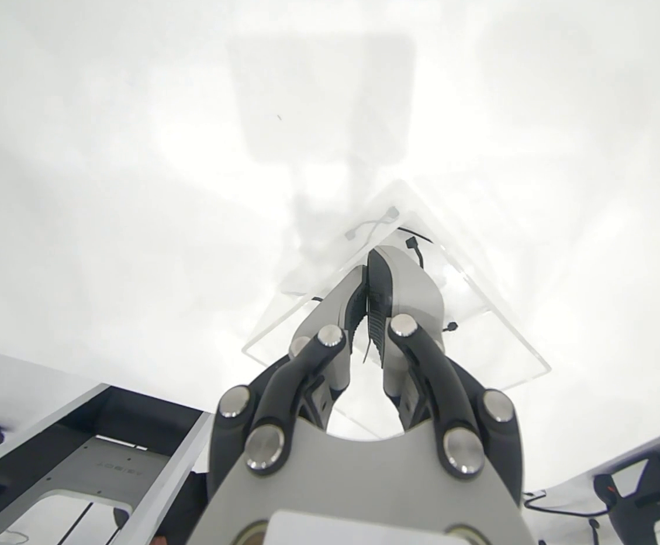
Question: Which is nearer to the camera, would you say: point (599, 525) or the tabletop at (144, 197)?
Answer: the tabletop at (144, 197)

